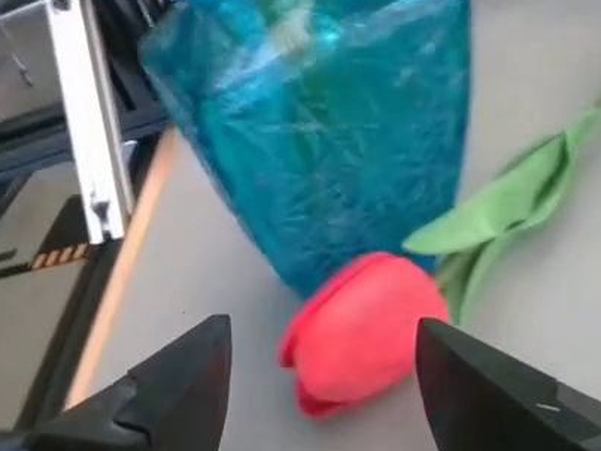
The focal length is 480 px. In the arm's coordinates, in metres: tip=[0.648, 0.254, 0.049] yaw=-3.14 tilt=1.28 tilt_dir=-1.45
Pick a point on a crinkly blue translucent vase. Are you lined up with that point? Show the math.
Crinkly blue translucent vase: pixel (316, 121)
Spot straight below the gripper: (343, 360)
Offset right in the image ≈ 0.012 m (as if seen from straight overhead; perspective puts the point's pixel left of the landing spot)
Offset up in the image ≈ 0.025 m
Image right, in the arm's axes = (cos(yaw), sin(yaw)) = (cos(-3.14), sin(-3.14)) = (-1.000, -0.002)
Image up, in the arm's axes = (-sin(yaw), cos(yaw)) = (0.002, -1.000)
Move = offset right × image right + offset up × image up = 0.012 × (-1.000, -0.002) + 0.025 × (0.002, -1.000) = (-0.012, -0.025) m
Target = tip + move = (0.648, 0.254) + (-0.012, -0.025) = (0.636, 0.229) m
Length of the move = √((-0.012)² + (-0.025)²) = 0.028 m
Lined up (within 0.02 m)? 0.028 ≥ 0.02, so no
